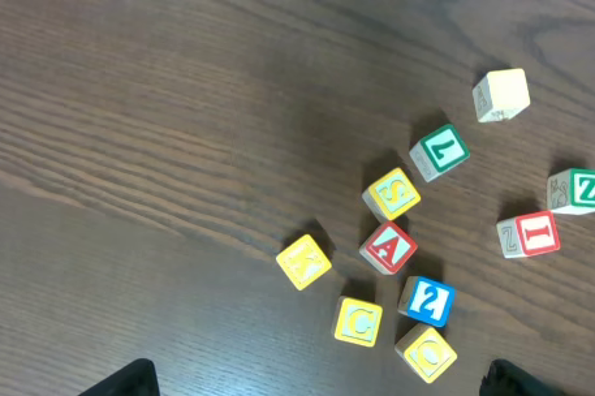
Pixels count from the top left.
Does moving the yellow cube @ (304, 261) rightward, as the camera sees it, eat into the gap between it and the block @ (500, 91)?
A: yes
B: no
Answer: A
Suppose someone at the camera is told the yellow cube @ (304, 261) is rightward of the block @ (500, 91). Were they told the truth?
A: no
B: yes
Answer: A
